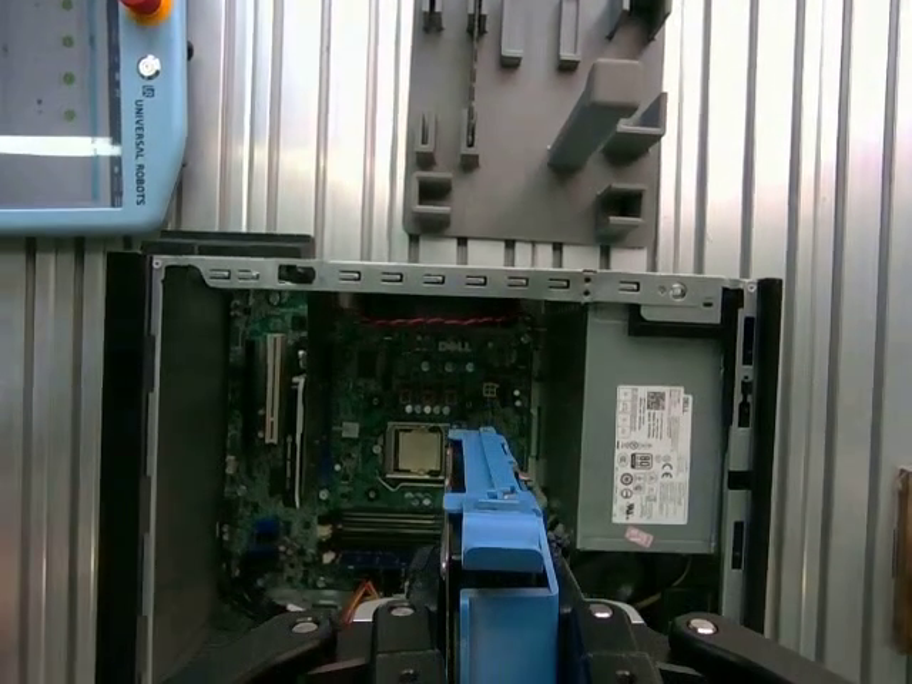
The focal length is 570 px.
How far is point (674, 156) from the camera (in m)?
0.469
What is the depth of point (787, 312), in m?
0.471
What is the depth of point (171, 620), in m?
0.338
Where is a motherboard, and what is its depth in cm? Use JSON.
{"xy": [406, 415], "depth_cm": 45.2}
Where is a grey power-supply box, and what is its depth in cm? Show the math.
Pixel: (649, 435)
Endpoints: (643, 550), (651, 321)
Apparent size = sqrt((651 - 643)^2 + (550 - 321)^2) = 229 px
True size ≈ 12.8 cm
Distance = focal length * true size / apparent size = 570 * 12.8 / 229 = 31.9 cm
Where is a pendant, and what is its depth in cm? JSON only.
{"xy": [79, 113], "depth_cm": 42.7}
